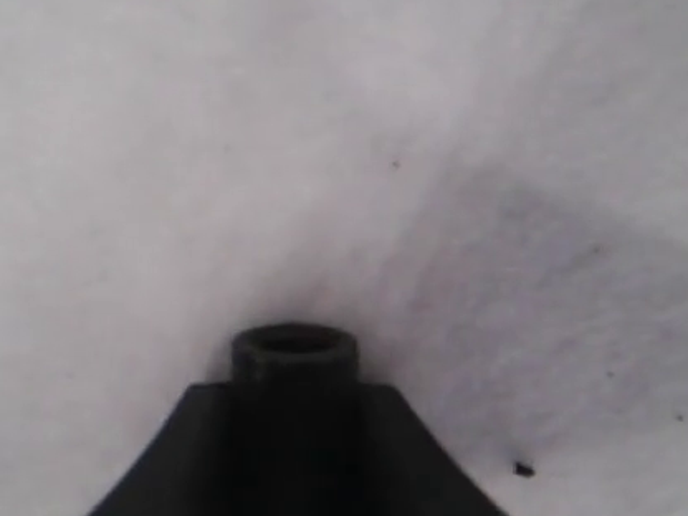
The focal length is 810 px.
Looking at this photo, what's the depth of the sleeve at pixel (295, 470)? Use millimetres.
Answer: Around 108 millimetres.
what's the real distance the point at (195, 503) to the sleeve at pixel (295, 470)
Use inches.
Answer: Around 1.0 inches.
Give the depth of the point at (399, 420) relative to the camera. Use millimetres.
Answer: Around 103 millimetres.
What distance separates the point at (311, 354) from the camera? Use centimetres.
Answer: Around 10.9 centimetres.
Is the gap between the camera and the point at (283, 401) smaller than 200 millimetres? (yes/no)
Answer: Yes.
